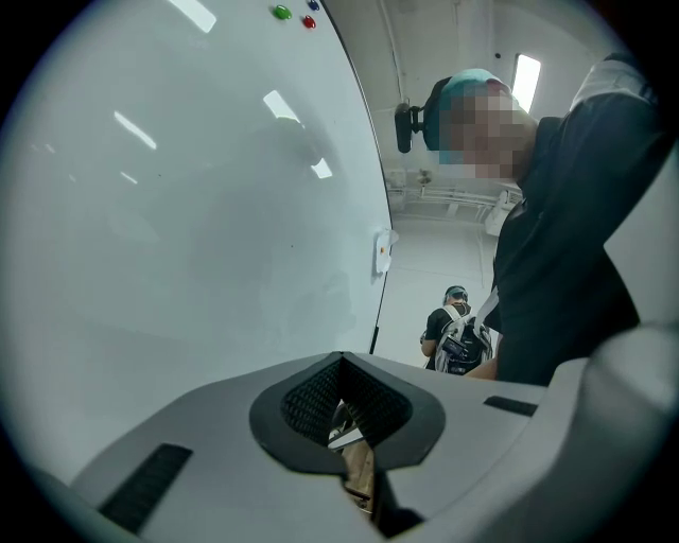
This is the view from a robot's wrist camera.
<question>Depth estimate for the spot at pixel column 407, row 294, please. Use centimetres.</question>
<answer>228.7 centimetres</answer>
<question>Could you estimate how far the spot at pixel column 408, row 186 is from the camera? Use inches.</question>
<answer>81.3 inches</answer>
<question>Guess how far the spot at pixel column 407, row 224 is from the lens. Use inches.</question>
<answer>106.8 inches</answer>
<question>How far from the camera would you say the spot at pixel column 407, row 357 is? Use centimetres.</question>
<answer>197.6 centimetres</answer>
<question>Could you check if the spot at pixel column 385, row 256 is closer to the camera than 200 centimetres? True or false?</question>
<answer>true</answer>
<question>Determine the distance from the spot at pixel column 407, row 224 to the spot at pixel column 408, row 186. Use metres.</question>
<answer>0.786 metres</answer>
